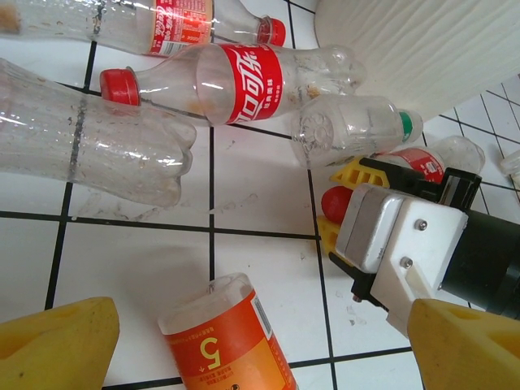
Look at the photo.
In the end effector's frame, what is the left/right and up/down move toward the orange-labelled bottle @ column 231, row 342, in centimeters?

1.5 left and 6.7 down

